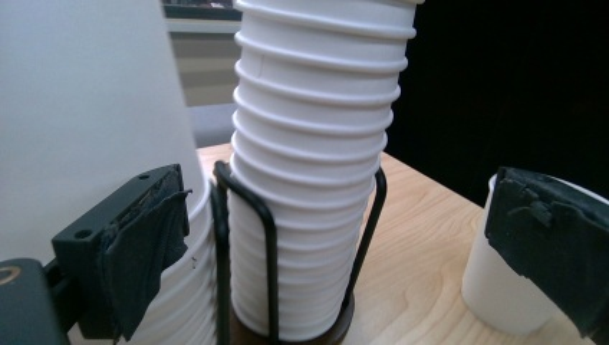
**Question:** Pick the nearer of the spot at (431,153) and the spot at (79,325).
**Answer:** the spot at (79,325)

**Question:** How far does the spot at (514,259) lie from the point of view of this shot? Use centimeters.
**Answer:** 8.1 centimeters

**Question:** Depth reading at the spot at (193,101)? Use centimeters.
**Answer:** 156.3 centimeters

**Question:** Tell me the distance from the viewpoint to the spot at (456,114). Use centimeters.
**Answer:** 109.6 centimeters

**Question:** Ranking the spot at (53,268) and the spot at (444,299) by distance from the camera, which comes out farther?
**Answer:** the spot at (444,299)

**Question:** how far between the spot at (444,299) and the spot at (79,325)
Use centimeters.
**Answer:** 28.1 centimeters

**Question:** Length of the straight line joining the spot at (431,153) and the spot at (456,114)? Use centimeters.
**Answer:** 18.3 centimeters

